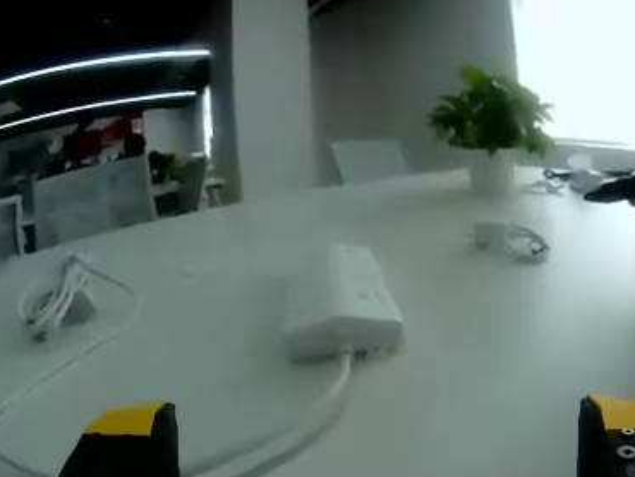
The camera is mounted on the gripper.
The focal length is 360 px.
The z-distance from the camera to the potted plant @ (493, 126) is 894 mm.
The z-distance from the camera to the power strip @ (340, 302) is 267 mm.
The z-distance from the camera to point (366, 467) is 144 mm.
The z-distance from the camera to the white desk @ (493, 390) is 179 mm.
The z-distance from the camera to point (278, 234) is 571 mm.
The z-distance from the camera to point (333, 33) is 3582 mm.
